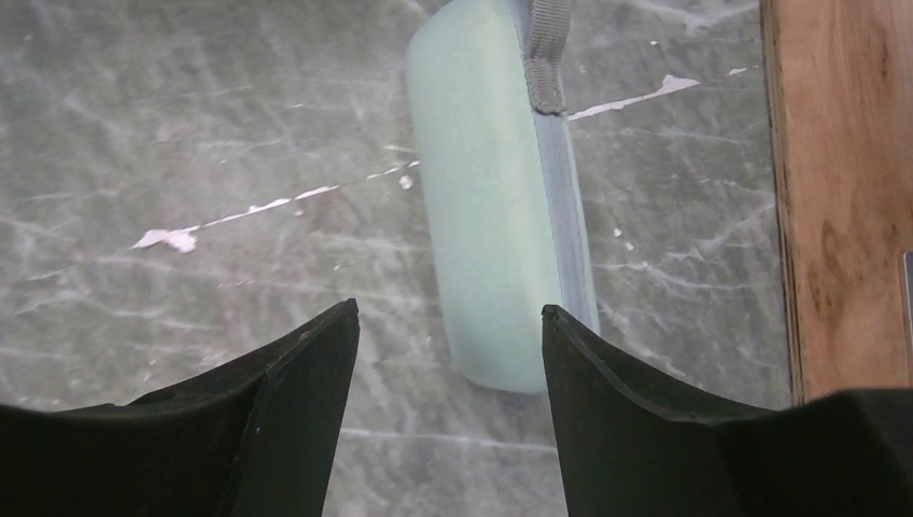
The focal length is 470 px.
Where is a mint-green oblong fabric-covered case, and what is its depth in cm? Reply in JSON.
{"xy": [486, 101], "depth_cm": 19.4}
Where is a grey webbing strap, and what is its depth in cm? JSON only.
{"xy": [549, 21], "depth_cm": 19.8}
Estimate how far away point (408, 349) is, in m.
0.259
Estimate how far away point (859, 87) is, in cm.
25.9
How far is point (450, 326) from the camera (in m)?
0.220
